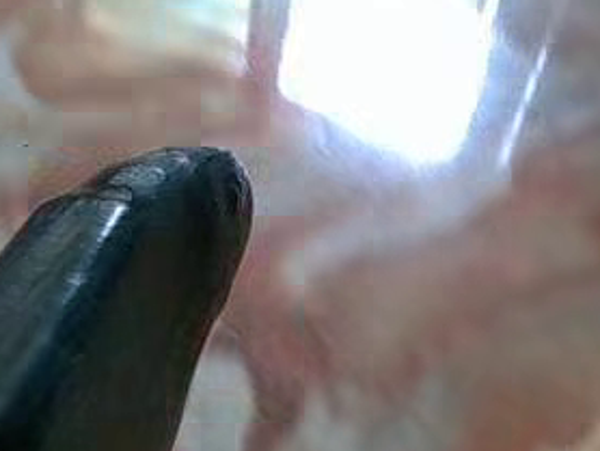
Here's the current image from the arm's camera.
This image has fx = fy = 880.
Can you tell me which is farther away, the surface at (55, 173) or the surface at (201, 255)?
(a) the surface at (55, 173)
(b) the surface at (201, 255)
Answer:
(a)
Can you tell me which is farther away, the surface at (236, 24) or the surface at (553, 266)?
(a) the surface at (236, 24)
(b) the surface at (553, 266)
Answer:
(a)
Can you tell me which is farther away, the surface at (59, 236) or the surface at (521, 331)?
(a) the surface at (521, 331)
(b) the surface at (59, 236)
Answer:
(a)
